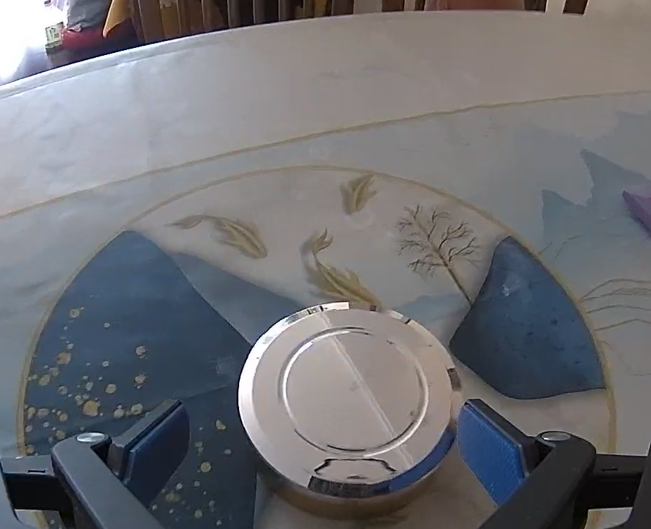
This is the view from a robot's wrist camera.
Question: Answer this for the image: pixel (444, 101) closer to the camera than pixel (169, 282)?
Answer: No

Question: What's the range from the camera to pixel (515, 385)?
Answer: 0.196 meters

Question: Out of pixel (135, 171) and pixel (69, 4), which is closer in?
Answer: Pixel (135, 171)

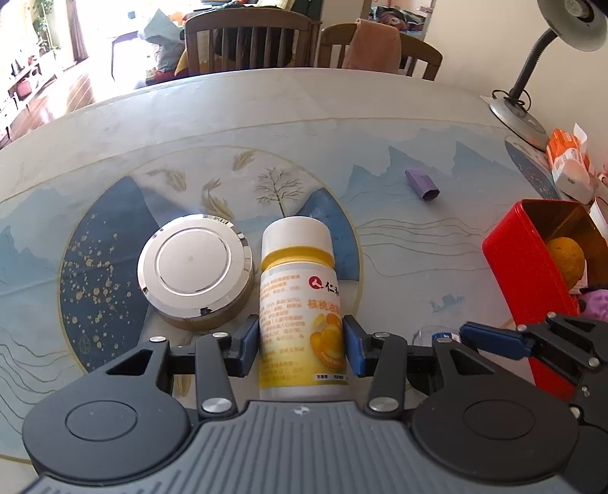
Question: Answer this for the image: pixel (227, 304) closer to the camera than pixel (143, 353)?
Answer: No

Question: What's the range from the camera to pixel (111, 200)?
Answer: 0.213 meters

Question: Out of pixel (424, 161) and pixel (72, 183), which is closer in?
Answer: Pixel (72, 183)

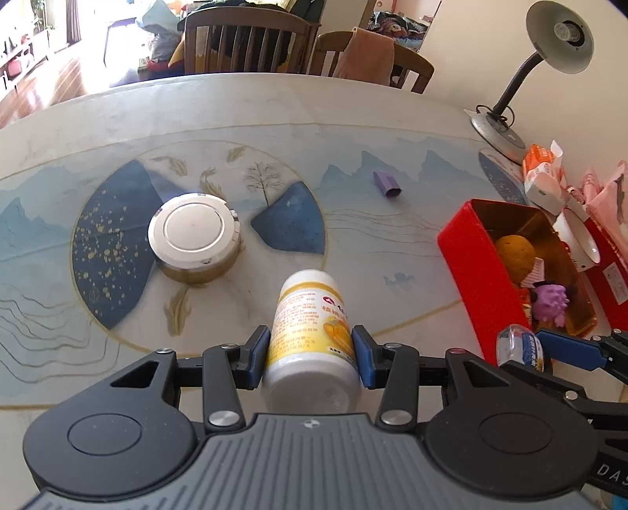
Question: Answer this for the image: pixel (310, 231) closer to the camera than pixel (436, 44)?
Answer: Yes

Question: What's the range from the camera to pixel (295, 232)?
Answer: 0.264 meters

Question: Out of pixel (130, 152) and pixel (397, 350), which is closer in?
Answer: Pixel (397, 350)

